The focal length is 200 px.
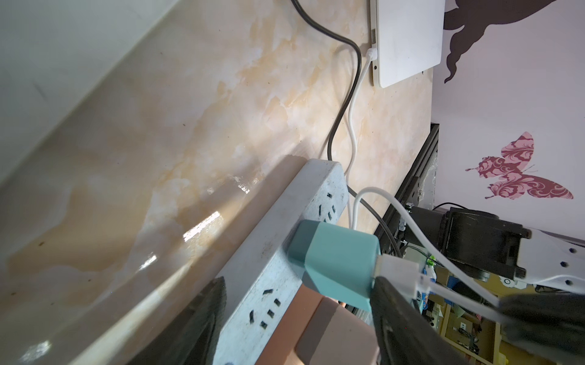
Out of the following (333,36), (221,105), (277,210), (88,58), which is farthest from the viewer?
(333,36)

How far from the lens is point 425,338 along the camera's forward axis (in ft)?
0.199

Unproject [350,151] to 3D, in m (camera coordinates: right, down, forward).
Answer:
(0.061, -0.026, 0.218)

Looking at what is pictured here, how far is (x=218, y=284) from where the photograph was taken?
9.1 cm

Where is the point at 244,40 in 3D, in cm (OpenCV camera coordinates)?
(-2.7, -6.9, 11.1)

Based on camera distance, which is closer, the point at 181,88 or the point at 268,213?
the point at 181,88

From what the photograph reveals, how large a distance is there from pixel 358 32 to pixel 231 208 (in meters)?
0.191

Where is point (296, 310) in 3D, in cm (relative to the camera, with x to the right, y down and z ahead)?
(0.2, 9.6, 15.7)

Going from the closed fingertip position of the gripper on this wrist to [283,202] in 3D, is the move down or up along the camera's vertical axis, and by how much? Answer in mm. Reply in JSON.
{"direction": "up", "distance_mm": 34}

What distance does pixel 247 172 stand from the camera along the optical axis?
0.410 feet

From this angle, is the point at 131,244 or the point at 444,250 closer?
the point at 131,244

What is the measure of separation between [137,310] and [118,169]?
6.0 cm

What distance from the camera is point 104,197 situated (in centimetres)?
7.8

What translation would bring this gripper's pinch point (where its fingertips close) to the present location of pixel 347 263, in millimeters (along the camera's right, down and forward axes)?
(27, -10, 6)

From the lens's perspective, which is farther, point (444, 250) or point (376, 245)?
point (444, 250)

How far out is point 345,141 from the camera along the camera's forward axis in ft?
0.678

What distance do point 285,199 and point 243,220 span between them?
0.031 metres

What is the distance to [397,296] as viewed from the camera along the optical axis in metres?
0.079

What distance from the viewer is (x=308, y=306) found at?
0.157 meters

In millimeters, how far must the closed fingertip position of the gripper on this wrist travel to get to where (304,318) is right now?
74

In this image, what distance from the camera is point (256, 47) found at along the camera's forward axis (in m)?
0.117

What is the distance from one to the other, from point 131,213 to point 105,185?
0.014m

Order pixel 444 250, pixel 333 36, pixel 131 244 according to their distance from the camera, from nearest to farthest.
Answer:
pixel 131 244 → pixel 333 36 → pixel 444 250

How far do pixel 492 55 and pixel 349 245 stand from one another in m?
0.596

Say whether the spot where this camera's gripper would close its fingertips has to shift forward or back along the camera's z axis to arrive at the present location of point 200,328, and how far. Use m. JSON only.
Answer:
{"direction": "back", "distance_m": 0.021}

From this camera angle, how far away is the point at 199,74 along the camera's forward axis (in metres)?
0.097

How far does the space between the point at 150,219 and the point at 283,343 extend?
0.391ft
